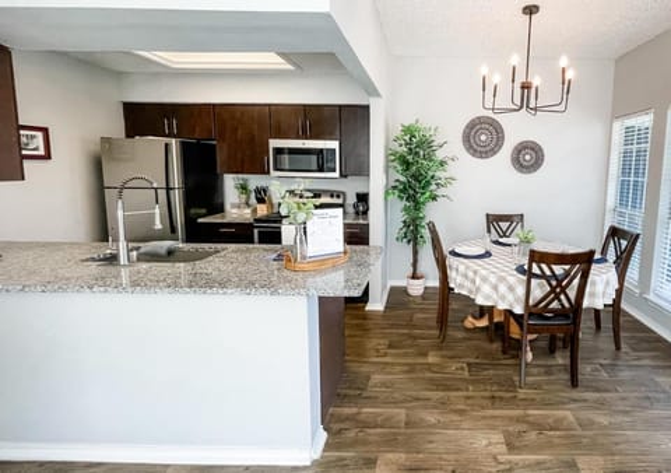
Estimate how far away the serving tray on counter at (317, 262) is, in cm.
222.1
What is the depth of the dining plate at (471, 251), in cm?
355.1
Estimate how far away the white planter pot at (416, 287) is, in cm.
484.8
